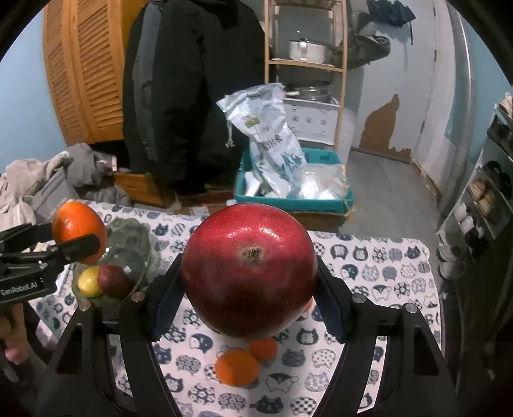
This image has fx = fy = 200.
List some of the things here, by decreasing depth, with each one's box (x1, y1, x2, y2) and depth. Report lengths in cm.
teal plastic basket: [234, 148, 355, 215], 70.1 cm
silver metal pot: [285, 80, 331, 103], 67.7 cm
white storage box: [284, 98, 340, 146], 66.0 cm
white plastic bag: [289, 163, 349, 200], 55.3 cm
white plastic bag: [217, 83, 306, 198], 53.2 cm
silver metal pot: [289, 38, 332, 64], 52.8 cm
black coat: [151, 0, 264, 188], 45.3 cm
dark red fruit: [97, 265, 135, 300], 29.3 cm
yellow fruit: [77, 266, 102, 297], 28.9 cm

